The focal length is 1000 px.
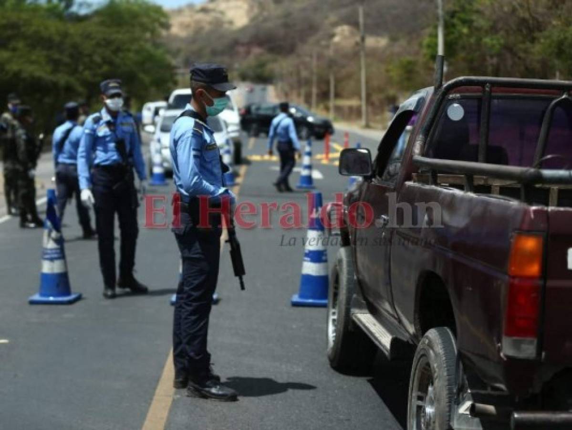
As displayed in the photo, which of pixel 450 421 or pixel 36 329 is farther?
pixel 36 329

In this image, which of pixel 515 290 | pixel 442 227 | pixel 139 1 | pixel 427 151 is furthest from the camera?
pixel 139 1

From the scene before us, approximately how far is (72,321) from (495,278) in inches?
217

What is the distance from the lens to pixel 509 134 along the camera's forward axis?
583 centimetres

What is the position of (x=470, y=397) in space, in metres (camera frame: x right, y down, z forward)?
(0.79, 0.79, 4.32)

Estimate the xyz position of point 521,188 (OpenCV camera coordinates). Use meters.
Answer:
(0.95, -0.10, 4.04)

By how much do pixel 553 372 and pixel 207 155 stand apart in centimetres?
301

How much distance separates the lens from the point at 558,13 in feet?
58.3

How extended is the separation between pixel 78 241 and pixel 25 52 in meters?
28.4

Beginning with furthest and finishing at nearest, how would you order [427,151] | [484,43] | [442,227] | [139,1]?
1. [139,1]
2. [484,43]
3. [427,151]
4. [442,227]

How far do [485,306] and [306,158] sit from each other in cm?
1734

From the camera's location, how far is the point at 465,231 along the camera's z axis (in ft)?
14.2

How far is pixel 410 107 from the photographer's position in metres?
6.18

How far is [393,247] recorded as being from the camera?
18.3 feet

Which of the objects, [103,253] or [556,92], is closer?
[556,92]

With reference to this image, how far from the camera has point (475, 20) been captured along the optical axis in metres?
25.5

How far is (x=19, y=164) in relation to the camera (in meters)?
15.5

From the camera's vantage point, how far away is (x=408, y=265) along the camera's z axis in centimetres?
521

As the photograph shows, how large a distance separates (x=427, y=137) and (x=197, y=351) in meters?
2.01

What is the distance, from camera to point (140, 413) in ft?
20.0

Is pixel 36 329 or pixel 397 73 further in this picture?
pixel 397 73

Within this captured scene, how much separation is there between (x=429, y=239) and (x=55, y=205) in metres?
5.91

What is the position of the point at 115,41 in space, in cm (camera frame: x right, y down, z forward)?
(-865, -881, 5088)
